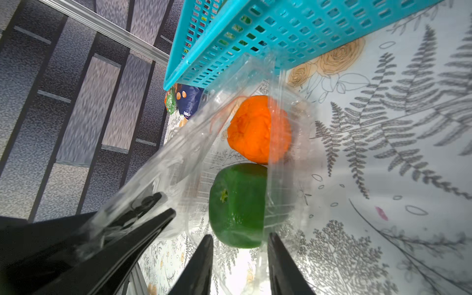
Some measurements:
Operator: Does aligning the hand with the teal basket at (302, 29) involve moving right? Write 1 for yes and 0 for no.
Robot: 1
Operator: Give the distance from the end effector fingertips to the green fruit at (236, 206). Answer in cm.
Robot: 2.9 cm
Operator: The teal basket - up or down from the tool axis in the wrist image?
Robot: up
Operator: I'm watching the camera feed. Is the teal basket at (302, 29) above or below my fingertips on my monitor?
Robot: above
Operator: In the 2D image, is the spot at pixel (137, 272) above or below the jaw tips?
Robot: below
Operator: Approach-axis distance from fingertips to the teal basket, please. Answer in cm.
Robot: 9.4 cm
